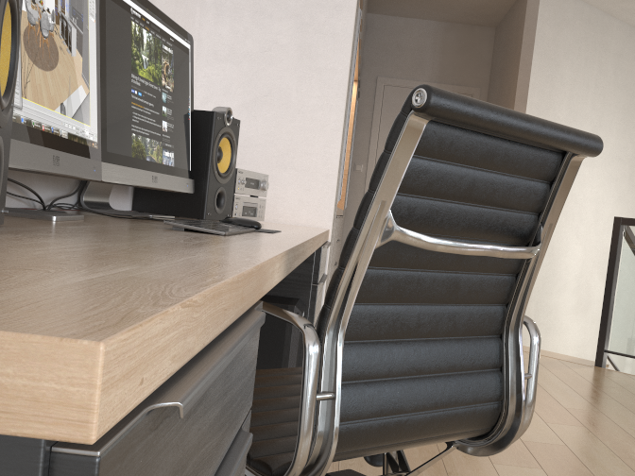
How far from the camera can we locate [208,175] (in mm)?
2542

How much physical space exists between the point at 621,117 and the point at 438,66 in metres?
1.72

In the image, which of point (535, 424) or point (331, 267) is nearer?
point (535, 424)

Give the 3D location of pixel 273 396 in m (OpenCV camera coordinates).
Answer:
(-0.08, 0.29, 1.55)

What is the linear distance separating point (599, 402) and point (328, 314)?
136 inches

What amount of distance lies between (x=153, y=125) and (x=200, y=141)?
400 mm

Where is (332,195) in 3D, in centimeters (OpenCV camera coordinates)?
(6, -17, 334)

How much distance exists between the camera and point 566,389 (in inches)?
177

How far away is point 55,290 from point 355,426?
82 cm

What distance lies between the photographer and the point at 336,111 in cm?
333

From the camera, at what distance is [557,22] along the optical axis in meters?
6.41

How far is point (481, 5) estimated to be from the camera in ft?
23.3

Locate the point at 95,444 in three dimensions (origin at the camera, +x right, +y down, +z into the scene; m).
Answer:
(-0.09, 0.09, 0.35)

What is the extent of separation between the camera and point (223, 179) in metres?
2.64

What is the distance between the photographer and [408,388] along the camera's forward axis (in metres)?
1.31

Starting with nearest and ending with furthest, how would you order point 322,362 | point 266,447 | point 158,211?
point 322,362 → point 266,447 → point 158,211

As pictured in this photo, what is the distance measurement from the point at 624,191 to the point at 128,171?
6271 millimetres

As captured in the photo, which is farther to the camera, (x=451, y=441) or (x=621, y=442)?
(x=621, y=442)

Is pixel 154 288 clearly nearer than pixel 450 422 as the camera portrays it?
Yes

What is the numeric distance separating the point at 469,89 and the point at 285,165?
4.86m

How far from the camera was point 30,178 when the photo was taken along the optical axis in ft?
5.91

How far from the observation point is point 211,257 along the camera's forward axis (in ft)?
2.98

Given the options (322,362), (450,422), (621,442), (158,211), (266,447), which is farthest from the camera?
(621,442)
